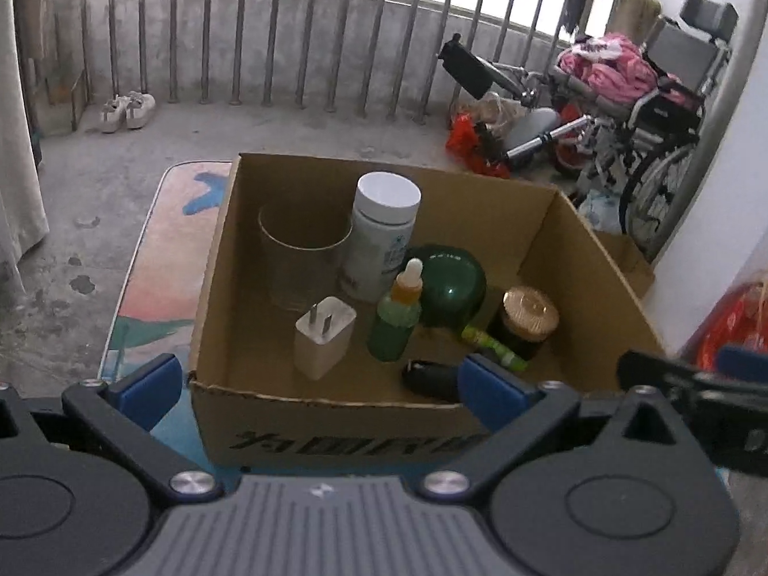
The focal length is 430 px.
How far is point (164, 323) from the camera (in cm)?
34.4
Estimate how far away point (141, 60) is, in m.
1.70
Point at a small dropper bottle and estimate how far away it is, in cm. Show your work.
Pixel: (397, 310)
Opposite edges: (381, 301), (418, 319)
Size in the image = √((418 − 381)² + (319 − 301)²) = 41 px
Physical size ≈ 3.0 cm
Distance from the camera = focal length × physical size ÷ size in the image = 430 × 3.0 ÷ 41 = 31.5 cm
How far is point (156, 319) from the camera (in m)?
0.34
